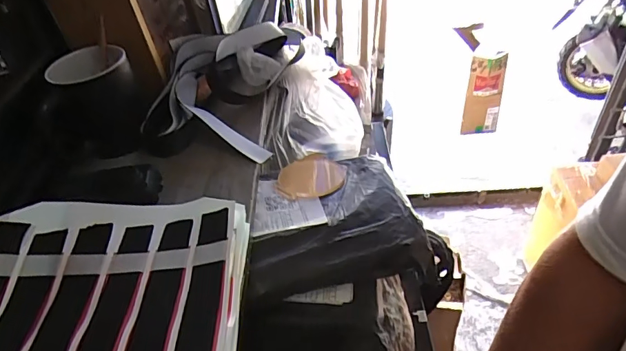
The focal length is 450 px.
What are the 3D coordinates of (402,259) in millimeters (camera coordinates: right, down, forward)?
(85, 80, 433)

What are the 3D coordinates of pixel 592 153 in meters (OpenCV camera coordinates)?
(1.052, -0.082, 1.702)

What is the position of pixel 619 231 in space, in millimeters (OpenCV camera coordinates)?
(219, 40, 323)

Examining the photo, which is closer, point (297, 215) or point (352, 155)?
point (297, 215)

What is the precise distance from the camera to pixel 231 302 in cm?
33.0

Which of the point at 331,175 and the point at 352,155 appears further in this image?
the point at 352,155

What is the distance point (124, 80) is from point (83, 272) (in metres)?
0.221

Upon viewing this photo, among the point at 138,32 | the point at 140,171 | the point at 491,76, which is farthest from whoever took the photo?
the point at 491,76

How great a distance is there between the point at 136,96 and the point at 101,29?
0.080 meters

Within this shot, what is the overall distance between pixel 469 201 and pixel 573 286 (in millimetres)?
1547

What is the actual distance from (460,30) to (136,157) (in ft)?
6.749

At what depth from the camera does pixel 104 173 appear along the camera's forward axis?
0.445m

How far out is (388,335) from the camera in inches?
19.09

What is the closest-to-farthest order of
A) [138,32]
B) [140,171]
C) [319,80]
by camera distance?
[140,171]
[138,32]
[319,80]

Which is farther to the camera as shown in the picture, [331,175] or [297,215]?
[331,175]

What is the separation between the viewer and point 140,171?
448 mm

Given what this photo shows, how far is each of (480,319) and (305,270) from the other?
1283 mm

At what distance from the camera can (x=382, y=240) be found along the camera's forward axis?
1.412ft

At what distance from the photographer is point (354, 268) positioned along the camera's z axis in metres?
0.426

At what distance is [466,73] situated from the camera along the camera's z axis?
8.047 ft

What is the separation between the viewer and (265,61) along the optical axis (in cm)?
59.5

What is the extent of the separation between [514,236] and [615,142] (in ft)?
1.893

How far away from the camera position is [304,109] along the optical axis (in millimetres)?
634
